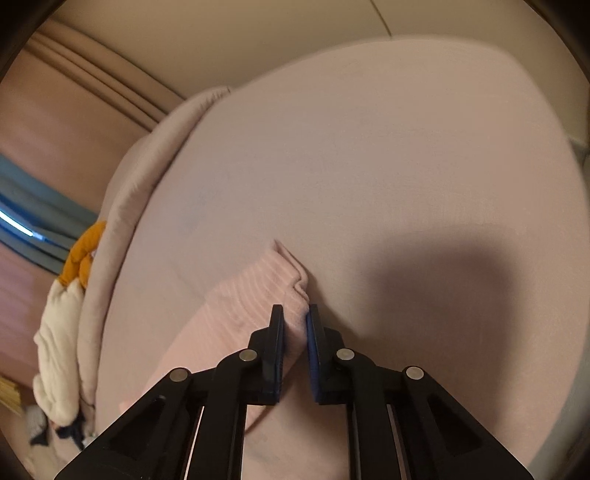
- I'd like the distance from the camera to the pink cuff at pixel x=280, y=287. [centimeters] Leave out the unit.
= 13.8
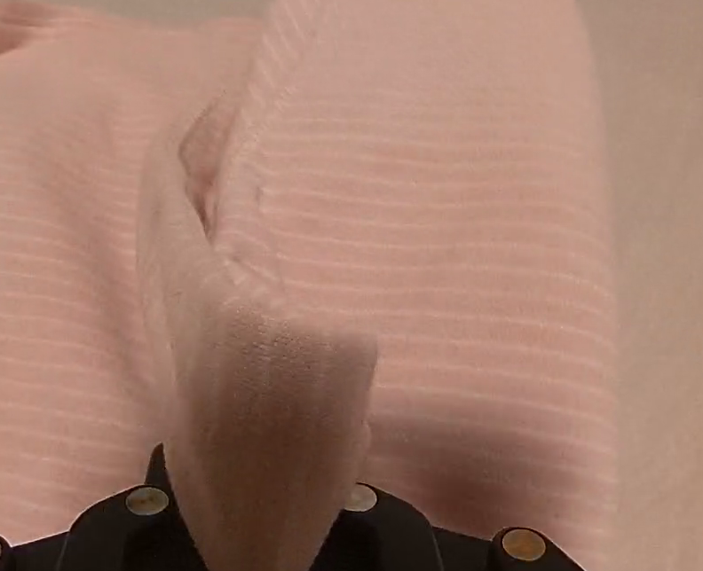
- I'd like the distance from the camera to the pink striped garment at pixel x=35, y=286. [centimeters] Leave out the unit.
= 12.0
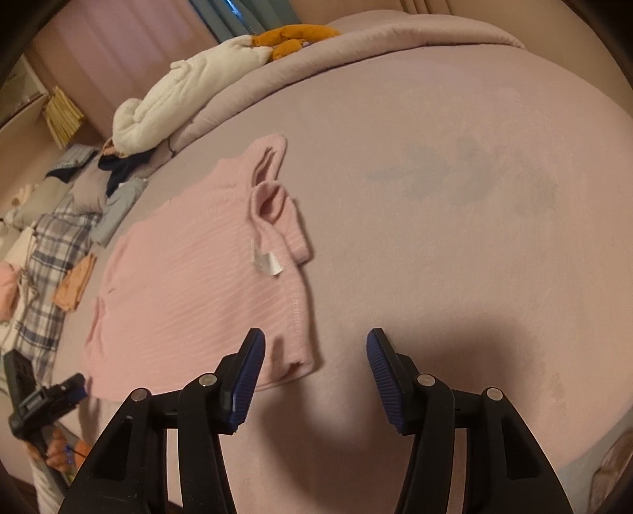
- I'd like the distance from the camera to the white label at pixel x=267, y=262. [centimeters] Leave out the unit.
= 17.5
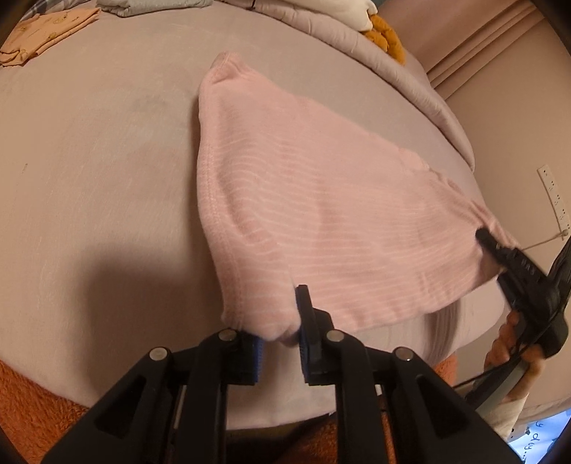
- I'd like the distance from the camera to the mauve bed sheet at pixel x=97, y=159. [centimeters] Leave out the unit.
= 11.3
